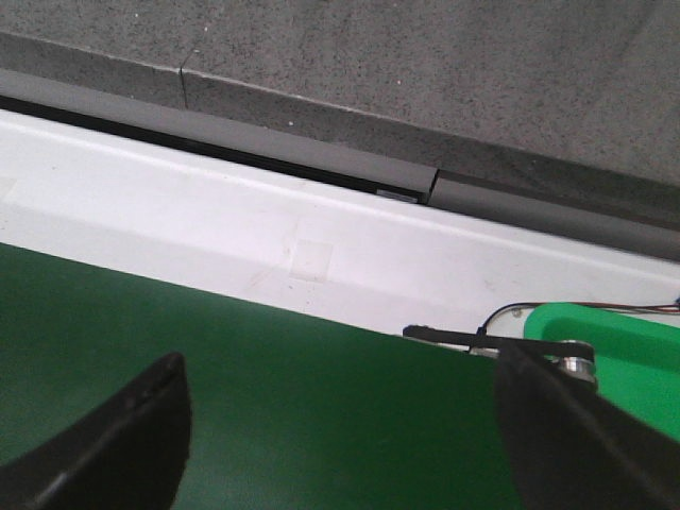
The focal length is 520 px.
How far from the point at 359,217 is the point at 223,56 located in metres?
0.174

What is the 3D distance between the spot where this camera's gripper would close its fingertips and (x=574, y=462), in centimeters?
4.9

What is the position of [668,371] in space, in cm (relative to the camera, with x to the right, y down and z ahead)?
(25.2, 9.8, 40.1)

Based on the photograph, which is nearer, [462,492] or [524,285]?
[462,492]

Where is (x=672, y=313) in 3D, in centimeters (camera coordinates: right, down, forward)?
(27.8, 5.9, 43.8)

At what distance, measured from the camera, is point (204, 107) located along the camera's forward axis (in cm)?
43.2

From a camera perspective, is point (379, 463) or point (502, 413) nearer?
point (502, 413)

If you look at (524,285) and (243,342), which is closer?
(243,342)

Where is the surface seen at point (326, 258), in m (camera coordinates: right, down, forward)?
(-0.008, 0.013, 0.430)

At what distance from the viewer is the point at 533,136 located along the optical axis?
41.1 centimetres

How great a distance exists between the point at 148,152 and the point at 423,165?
9.83 inches

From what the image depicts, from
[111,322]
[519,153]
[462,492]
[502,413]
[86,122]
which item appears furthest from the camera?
[86,122]

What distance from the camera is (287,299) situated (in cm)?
39.9

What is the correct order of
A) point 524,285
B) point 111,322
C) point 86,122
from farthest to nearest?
point 86,122
point 524,285
point 111,322

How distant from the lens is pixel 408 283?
0.425 metres

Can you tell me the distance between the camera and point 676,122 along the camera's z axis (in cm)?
44.4

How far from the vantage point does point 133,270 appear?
39.8 centimetres

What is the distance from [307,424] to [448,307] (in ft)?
0.570

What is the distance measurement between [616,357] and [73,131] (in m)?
0.501

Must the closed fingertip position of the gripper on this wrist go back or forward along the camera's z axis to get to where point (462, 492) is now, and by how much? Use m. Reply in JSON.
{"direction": "forward", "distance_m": 0.158}

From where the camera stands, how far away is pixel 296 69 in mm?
428

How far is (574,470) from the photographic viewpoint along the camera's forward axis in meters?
0.081

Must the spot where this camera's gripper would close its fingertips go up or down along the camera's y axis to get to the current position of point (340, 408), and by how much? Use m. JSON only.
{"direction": "down", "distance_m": 0.060}

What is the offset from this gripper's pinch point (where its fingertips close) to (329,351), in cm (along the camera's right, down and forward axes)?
(-0.7, 3.2, 19.4)

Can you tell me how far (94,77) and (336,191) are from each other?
222 millimetres

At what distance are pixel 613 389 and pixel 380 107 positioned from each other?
0.273 meters

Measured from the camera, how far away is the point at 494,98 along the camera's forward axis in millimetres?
435
